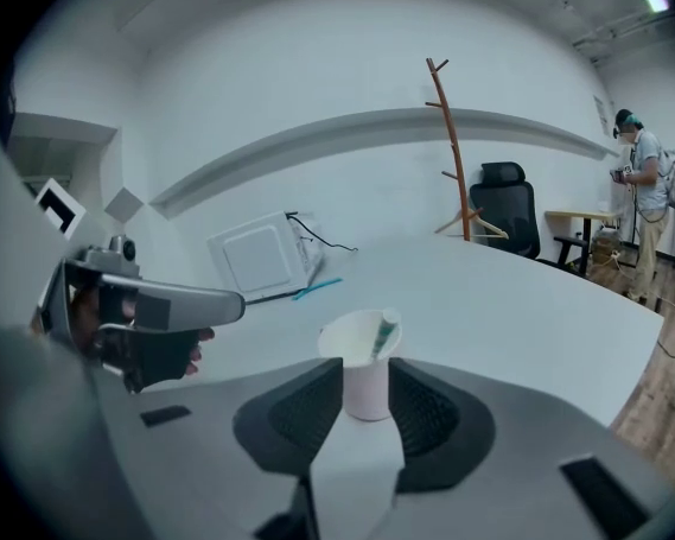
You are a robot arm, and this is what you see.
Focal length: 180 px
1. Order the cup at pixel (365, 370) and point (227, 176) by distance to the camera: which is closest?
The cup at pixel (365, 370).
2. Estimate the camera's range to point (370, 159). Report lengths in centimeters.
93.6 cm.
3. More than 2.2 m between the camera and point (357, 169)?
No.
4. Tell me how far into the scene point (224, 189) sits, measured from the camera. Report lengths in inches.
40.1 in.
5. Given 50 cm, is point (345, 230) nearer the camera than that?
No.
